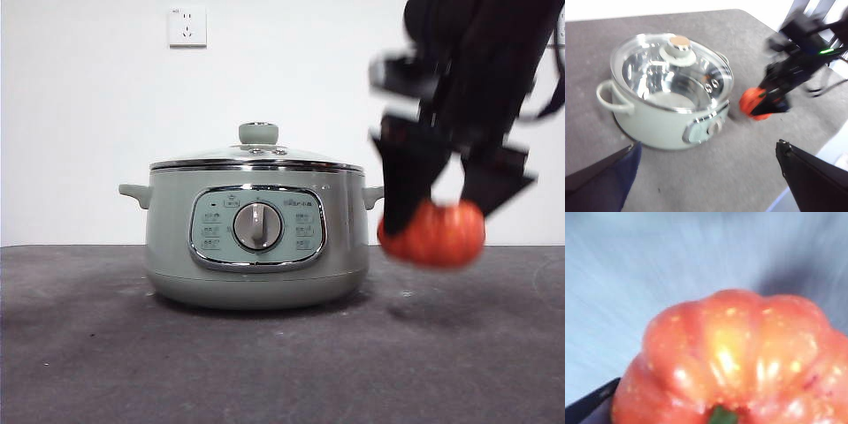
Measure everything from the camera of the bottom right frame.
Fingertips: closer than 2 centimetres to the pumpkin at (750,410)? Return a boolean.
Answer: false
